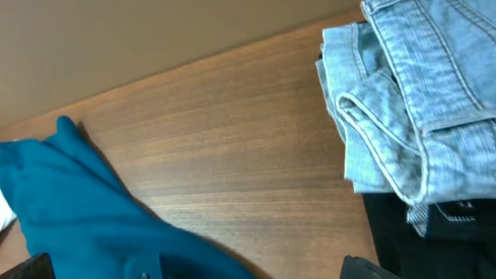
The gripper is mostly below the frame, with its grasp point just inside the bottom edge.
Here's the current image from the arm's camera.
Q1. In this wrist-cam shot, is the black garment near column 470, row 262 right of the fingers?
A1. yes

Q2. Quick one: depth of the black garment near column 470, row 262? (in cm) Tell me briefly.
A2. Depth: 22.5cm.

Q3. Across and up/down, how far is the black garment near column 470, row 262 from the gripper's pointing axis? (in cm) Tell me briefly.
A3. Move the gripper 18.3cm right and 9.3cm down.

